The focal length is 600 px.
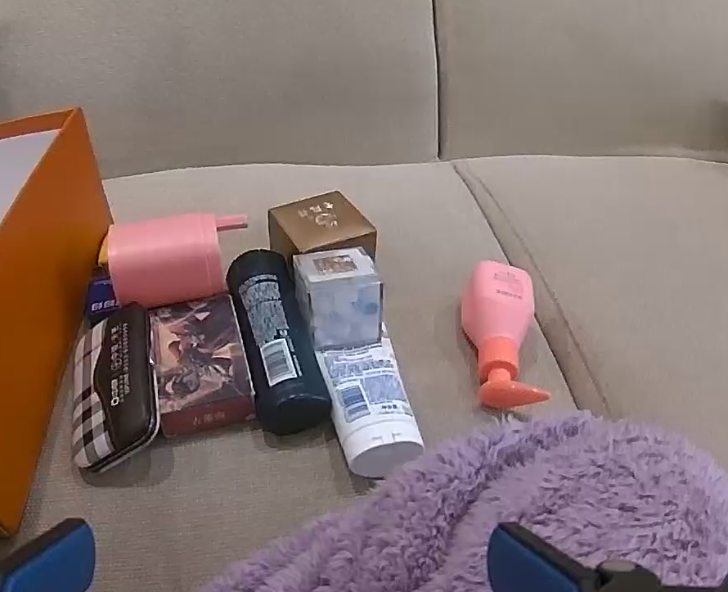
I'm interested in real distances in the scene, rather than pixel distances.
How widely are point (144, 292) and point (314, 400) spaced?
0.438 feet

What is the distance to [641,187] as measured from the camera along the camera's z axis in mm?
596

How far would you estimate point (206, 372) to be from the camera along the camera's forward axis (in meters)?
0.349

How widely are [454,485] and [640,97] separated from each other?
2.084ft

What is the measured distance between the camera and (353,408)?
0.334 meters

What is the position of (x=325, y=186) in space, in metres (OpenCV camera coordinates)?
(-0.035, -0.104, 0.573)

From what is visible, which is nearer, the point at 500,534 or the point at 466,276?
the point at 500,534

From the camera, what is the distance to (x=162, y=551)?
287 millimetres

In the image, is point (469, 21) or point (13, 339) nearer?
point (13, 339)

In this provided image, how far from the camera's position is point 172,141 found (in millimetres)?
610

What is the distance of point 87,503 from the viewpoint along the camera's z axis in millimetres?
307

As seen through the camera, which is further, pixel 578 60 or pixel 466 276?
pixel 578 60

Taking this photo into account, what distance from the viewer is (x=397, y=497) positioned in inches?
8.07

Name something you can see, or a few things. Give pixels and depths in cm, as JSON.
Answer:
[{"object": "purple fleece blanket", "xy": [468, 525], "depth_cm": 19.3}]

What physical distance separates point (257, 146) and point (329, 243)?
272 millimetres

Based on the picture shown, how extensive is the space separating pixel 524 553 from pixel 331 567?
0.353ft

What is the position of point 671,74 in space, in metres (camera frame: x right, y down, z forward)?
(0.386, -0.286, 0.660)

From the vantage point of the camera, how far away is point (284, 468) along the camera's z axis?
0.330 m
